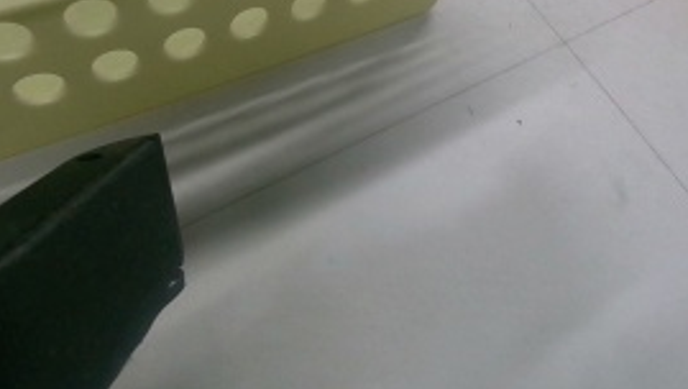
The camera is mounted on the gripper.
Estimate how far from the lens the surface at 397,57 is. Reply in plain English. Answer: Maybe 159 mm.
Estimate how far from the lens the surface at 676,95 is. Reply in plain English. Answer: Maybe 160 mm.
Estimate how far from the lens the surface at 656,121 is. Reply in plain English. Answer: Maybe 156 mm.
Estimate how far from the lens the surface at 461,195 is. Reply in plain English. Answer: Maybe 142 mm.
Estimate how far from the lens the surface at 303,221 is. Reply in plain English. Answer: Maybe 136 mm.
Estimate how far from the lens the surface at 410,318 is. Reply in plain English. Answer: Maybe 128 mm.
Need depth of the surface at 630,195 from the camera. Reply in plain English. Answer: The surface at 630,195 sits about 145 mm away.
